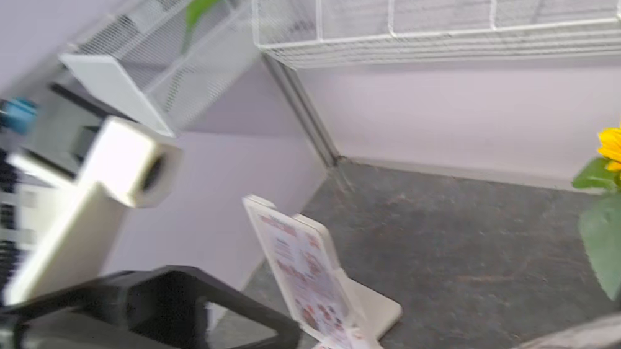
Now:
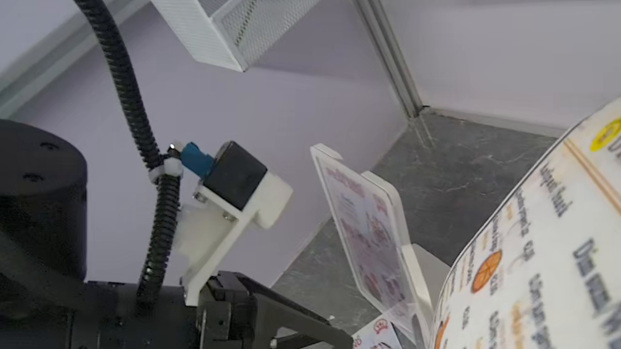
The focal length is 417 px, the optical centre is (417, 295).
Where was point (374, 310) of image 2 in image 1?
[312, 339]
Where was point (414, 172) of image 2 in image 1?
[337, 215]
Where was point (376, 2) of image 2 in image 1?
[292, 74]
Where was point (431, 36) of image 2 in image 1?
[341, 98]
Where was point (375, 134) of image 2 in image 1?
[297, 184]
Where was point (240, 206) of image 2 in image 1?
moved
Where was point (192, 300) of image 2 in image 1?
moved
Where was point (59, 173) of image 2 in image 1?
moved
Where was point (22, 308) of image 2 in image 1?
moved
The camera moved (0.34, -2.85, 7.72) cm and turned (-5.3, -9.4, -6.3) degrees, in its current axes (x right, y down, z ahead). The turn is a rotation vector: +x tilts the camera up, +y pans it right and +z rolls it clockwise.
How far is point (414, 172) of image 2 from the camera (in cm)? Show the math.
In image 1: (337, 215)
Lens distortion: small, but non-square pixels can throw off triangulation
Depth ≈ 73.0 cm
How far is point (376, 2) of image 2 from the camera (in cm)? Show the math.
In image 1: (292, 74)
Lens distortion: small, but non-square pixels can throw off triangulation
Depth ≈ 70.6 cm
